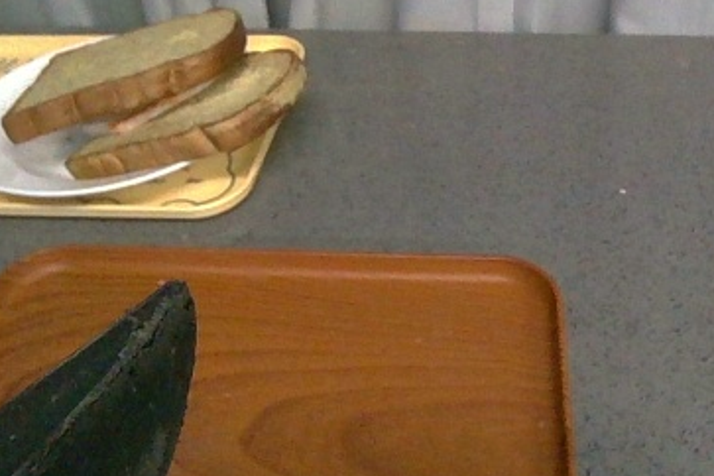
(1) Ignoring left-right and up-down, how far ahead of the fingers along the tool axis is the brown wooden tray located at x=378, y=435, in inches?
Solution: The brown wooden tray located at x=378, y=435: 6 in.
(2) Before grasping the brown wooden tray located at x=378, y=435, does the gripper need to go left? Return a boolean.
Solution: true
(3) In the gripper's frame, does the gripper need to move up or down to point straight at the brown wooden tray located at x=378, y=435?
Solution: Move down.
